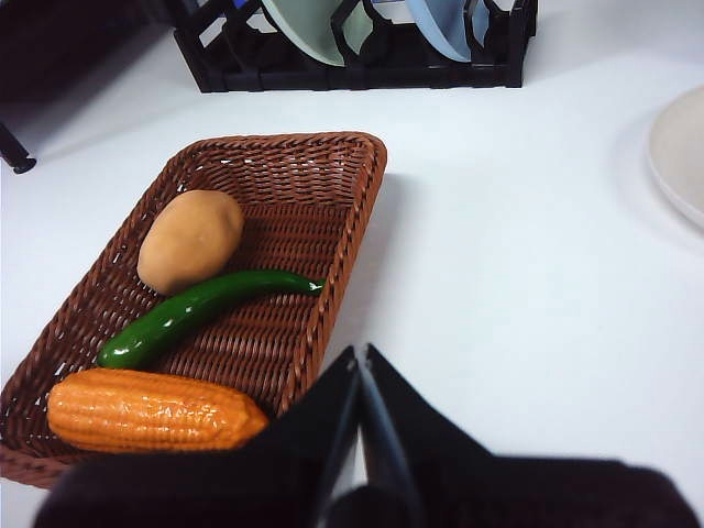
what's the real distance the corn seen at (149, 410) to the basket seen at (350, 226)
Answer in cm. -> 16.3
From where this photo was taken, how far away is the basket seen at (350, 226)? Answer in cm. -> 33.0
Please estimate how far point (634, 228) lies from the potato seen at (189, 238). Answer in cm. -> 31.7
